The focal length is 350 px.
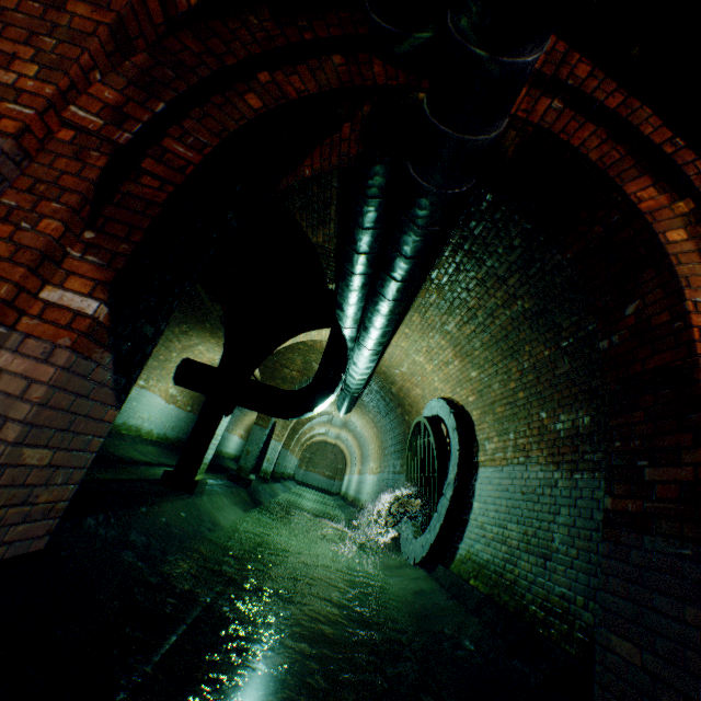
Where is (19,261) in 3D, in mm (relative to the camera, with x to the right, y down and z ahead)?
(-1578, -425, 1669)

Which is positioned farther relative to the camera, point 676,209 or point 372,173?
point 372,173

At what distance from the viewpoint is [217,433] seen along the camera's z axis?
6.59 metres

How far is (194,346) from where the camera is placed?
13594 millimetres

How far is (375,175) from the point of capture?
3.48 meters

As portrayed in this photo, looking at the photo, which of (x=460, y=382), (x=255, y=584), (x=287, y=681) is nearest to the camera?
(x=287, y=681)

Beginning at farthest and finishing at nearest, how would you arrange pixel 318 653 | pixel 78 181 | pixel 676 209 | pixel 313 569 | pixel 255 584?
pixel 313 569 > pixel 255 584 > pixel 318 653 > pixel 676 209 > pixel 78 181

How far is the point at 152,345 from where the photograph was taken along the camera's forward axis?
7.77 ft

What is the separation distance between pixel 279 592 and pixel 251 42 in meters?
5.43

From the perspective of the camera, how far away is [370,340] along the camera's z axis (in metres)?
6.31

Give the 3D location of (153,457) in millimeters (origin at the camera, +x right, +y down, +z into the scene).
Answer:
(-7568, 4111, 13492)

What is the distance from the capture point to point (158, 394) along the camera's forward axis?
1397 centimetres

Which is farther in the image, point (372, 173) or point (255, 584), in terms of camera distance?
point (255, 584)

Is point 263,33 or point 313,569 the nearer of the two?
point 263,33

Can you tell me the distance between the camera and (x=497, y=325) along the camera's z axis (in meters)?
5.25

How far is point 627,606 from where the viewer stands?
1949 mm

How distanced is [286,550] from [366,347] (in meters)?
4.12

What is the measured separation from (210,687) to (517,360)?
4.77 m

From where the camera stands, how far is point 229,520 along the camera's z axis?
21.2ft

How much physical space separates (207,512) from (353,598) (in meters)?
2.73

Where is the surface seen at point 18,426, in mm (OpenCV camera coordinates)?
(-1489, 341, 1570)

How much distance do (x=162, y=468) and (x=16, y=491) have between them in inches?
501

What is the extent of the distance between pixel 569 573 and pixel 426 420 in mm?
4156
